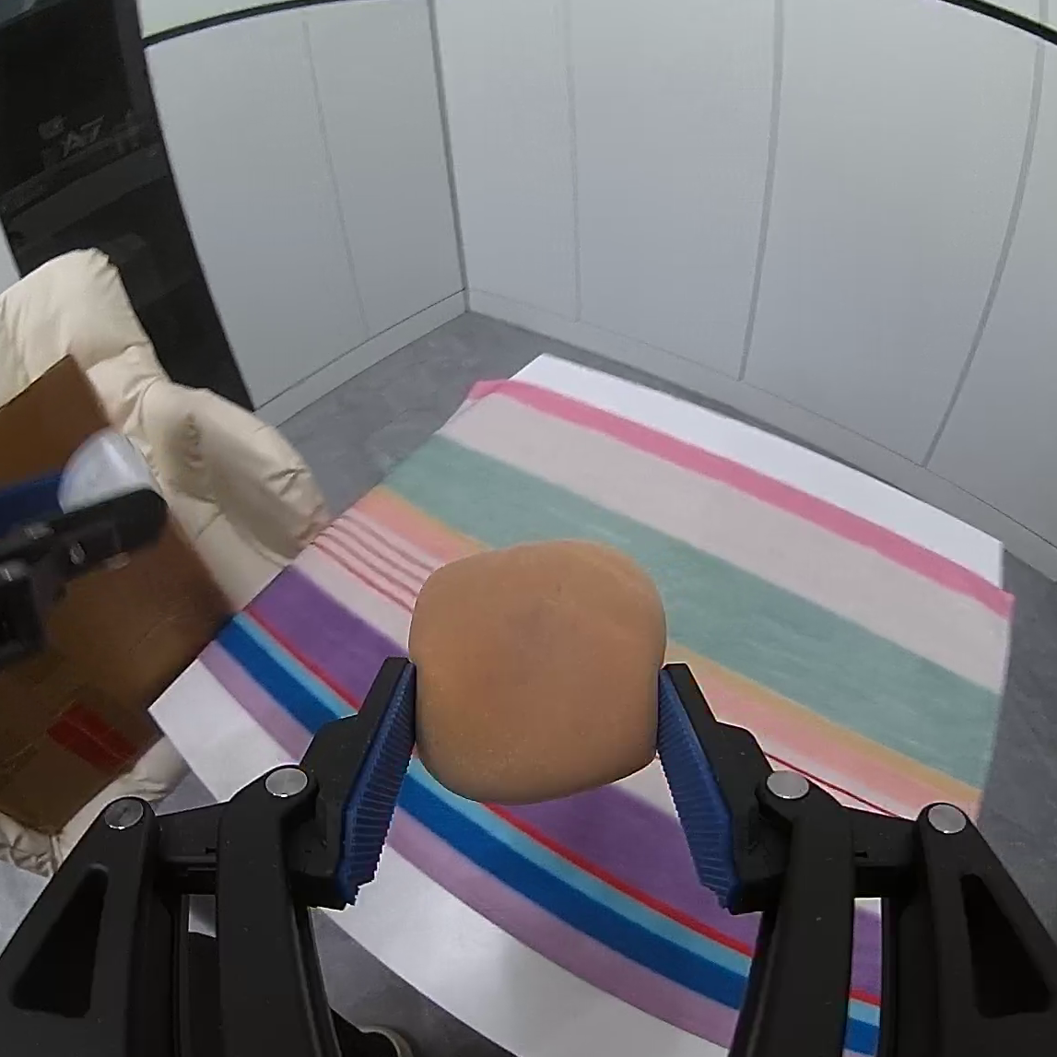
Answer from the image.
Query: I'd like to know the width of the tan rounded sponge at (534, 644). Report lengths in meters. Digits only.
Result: 0.050
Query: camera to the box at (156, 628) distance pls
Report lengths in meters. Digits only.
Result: 0.351
